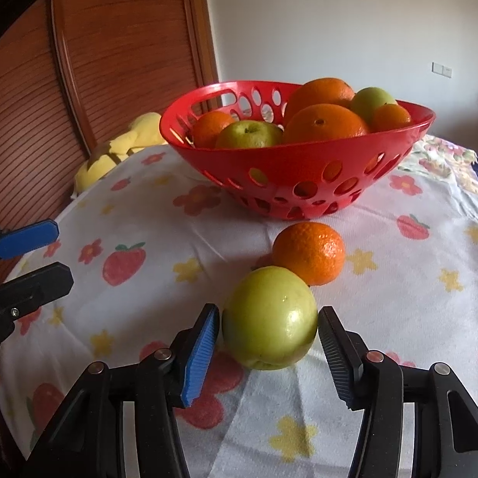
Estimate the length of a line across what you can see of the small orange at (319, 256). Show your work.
Physical span ≈ 4.4 cm
Opposite edges: (280, 232), (342, 270)
Span in pixels = √((342 - 280)² + (270 - 232)²) = 73 px
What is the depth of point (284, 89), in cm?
25.7
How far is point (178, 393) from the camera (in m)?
0.062
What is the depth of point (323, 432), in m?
0.093
